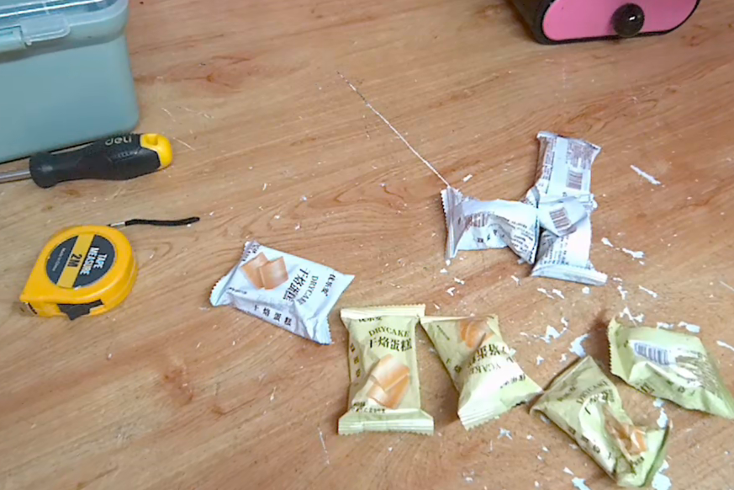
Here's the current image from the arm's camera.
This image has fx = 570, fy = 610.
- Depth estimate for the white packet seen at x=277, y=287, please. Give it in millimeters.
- about 369 mm
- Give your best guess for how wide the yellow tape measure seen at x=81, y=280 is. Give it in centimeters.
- about 6.4 cm
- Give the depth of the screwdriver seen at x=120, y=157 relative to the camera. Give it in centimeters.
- about 41.8 cm
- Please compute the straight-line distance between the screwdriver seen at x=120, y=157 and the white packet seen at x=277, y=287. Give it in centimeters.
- about 16.0 cm
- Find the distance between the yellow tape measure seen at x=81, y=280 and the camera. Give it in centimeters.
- about 35.3 cm
